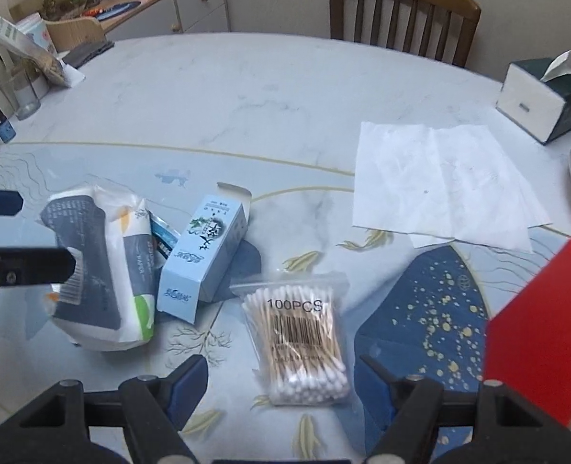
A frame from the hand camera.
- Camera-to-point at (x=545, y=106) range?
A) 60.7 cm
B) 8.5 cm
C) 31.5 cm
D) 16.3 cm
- C
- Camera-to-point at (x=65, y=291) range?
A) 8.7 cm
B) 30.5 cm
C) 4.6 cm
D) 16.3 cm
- D
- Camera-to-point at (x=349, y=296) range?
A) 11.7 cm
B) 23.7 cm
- B
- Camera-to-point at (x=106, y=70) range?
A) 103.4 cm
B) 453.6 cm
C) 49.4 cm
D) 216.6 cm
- C
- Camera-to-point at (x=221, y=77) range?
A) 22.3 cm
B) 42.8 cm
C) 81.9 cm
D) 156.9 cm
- B
